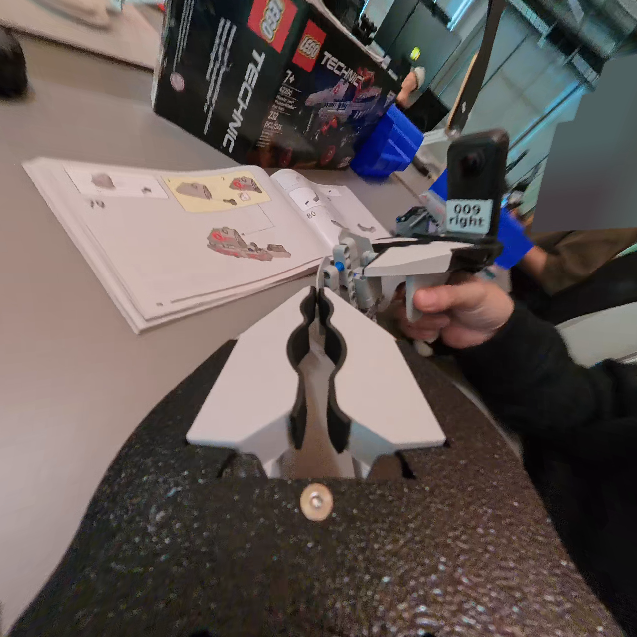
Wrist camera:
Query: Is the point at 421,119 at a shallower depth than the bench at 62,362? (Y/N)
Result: N.
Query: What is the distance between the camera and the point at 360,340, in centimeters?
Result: About 9.7 cm.
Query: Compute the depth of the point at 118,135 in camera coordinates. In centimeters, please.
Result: About 21.4 cm.
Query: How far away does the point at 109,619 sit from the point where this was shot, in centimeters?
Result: About 3.8 cm.
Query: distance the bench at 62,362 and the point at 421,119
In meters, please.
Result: About 4.546 m.
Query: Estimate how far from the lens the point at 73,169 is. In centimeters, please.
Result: About 17.3 cm.
